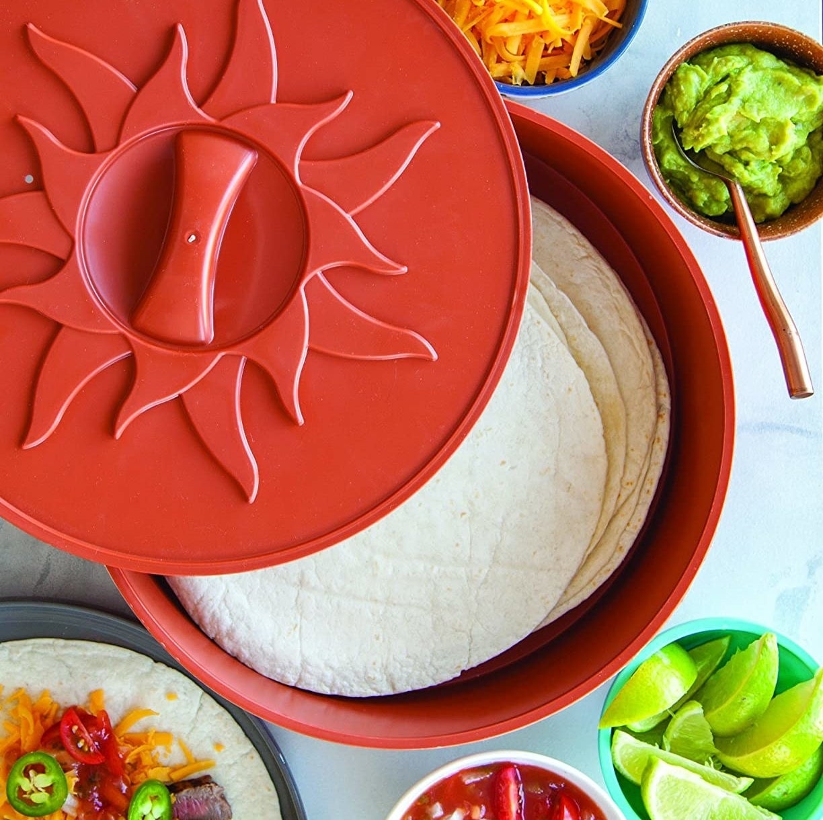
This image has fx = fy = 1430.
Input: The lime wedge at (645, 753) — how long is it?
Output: 64 mm.
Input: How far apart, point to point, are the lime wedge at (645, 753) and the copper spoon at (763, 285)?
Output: 215 mm.
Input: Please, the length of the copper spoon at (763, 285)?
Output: 127 mm.
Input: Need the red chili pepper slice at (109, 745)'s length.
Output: 31 mm.
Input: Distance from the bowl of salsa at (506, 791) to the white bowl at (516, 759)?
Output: 15 mm.
